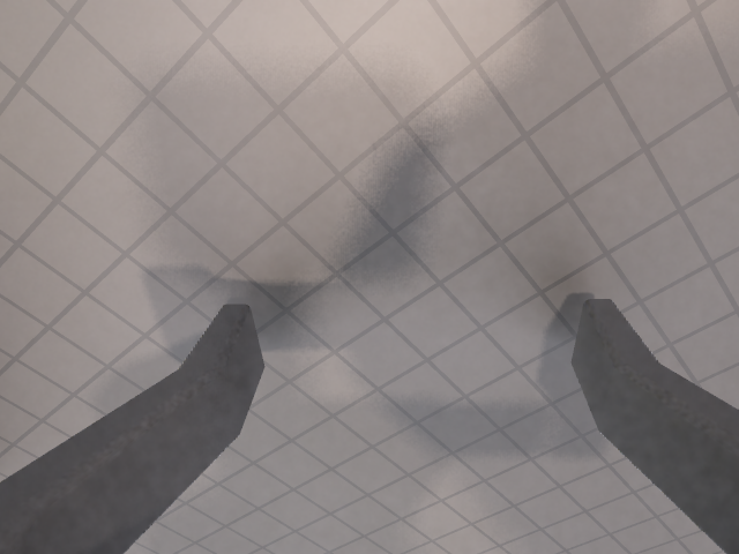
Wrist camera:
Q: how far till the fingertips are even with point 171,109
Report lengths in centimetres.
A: 0.7 centimetres
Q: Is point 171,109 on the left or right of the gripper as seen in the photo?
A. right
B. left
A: B.
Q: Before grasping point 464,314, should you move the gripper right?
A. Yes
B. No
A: A.
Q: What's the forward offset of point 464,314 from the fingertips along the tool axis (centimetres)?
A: 0.7 centimetres
